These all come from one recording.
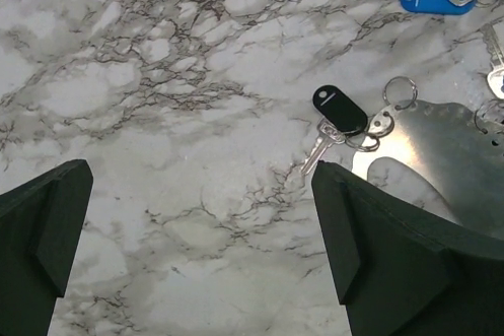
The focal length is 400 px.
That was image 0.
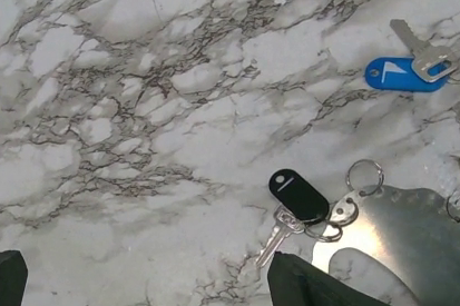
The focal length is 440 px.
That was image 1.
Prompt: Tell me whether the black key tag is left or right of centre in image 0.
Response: right

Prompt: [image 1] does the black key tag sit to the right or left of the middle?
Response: right

